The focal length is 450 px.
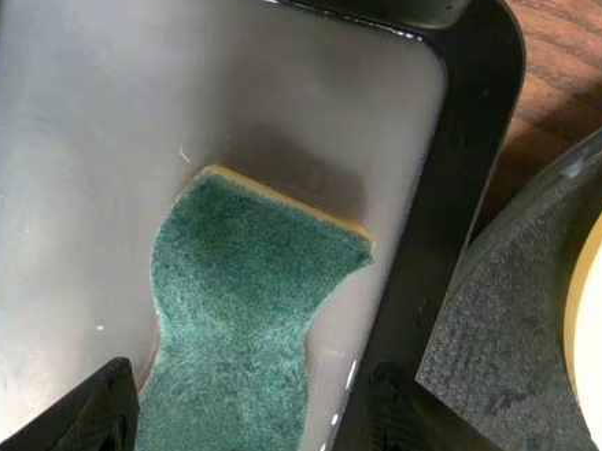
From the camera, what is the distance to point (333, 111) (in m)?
0.172

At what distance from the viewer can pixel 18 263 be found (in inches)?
6.73

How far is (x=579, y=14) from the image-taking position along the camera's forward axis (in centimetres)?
17.7

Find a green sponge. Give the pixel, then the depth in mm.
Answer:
(242, 320), 154 mm

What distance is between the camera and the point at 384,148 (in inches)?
6.94

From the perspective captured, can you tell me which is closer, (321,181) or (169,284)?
(169,284)

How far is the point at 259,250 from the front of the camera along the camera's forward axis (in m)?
0.150

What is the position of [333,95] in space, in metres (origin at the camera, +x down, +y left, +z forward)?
(-0.049, -0.012, 0.171)

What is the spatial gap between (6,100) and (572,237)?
22.9 cm

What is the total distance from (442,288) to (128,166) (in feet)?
0.403

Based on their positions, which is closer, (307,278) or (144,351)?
(307,278)

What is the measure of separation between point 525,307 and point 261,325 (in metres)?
0.112

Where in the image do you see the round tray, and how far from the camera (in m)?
[521, 336], 0.196 m

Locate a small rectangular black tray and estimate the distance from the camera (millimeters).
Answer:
[84, 141], 166 millimeters

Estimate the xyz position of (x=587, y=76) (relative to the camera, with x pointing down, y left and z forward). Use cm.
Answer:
(-5.7, -10.8, 18.1)

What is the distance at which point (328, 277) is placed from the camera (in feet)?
0.515

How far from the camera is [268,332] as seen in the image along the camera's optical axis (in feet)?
0.520

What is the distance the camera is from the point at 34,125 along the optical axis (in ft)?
0.533
